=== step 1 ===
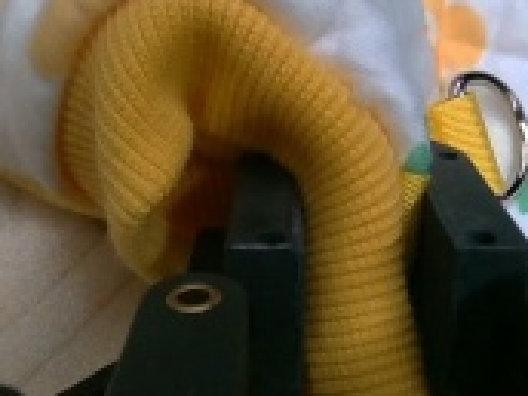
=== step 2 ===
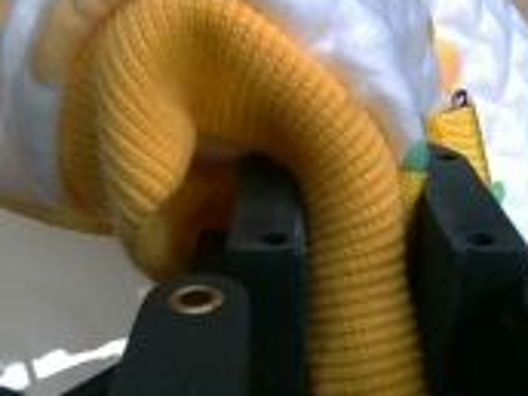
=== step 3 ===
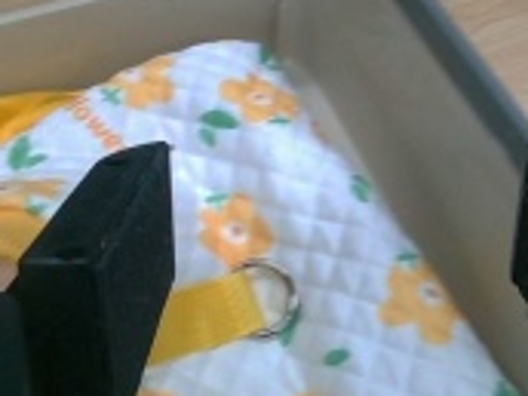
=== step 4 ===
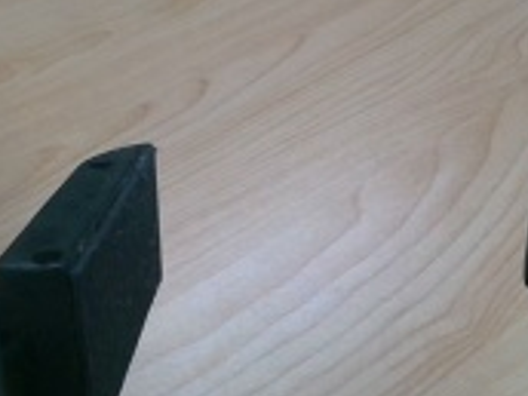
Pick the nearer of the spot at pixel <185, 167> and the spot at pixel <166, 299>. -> spot at pixel <166, 299>
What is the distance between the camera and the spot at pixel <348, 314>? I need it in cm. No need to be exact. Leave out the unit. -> 26
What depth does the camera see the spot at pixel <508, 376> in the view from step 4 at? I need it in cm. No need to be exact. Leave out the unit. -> 25
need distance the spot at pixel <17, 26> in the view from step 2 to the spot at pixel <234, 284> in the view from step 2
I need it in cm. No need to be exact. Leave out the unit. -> 5
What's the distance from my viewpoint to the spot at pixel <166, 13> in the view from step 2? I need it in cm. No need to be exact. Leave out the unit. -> 8
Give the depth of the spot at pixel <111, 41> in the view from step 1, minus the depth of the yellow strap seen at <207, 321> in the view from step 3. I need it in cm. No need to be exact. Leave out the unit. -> -13
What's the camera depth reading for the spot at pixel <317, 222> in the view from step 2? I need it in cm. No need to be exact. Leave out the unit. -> 9
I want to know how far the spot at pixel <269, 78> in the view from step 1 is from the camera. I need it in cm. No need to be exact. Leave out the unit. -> 8
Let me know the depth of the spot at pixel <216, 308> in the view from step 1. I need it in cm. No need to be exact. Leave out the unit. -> 7
